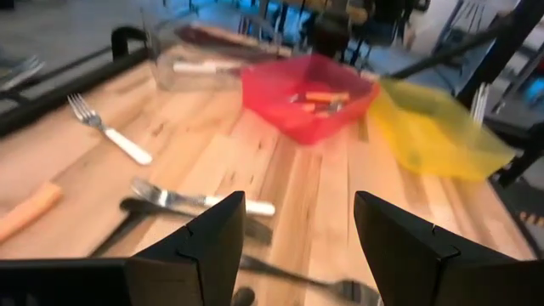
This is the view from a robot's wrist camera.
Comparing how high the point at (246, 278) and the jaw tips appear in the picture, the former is lower.
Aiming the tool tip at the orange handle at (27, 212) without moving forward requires 9.6 inches left and 3.3 inches down.
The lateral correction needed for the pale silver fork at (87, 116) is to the left.
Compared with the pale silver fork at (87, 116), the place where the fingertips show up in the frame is lower.
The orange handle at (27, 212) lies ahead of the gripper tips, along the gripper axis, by 5.0 inches.
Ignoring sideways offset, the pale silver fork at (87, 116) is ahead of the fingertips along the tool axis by 11.3 inches.
